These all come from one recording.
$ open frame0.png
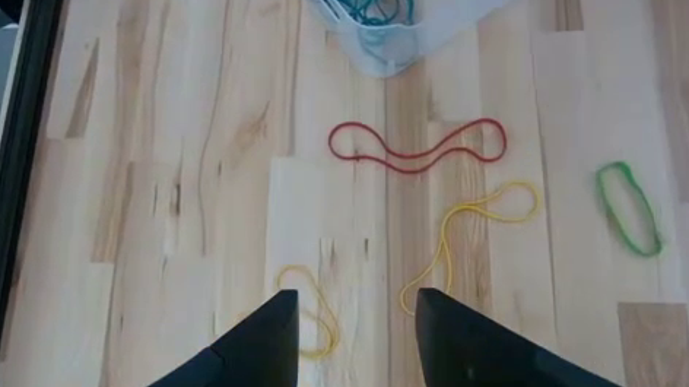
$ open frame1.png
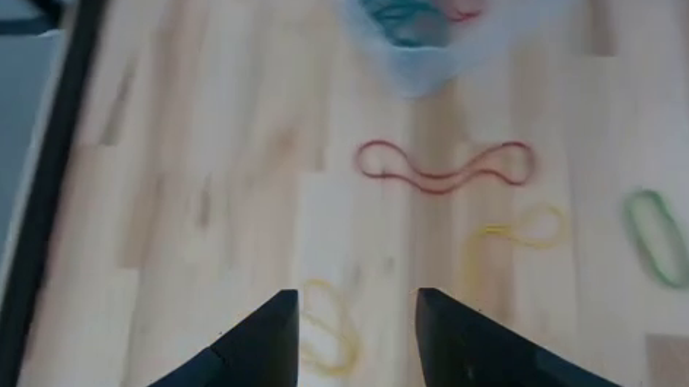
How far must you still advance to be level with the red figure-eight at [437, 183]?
About 27.9 centimeters.
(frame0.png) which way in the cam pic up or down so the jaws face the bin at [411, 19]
Up.
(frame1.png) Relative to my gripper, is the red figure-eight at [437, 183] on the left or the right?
Right.
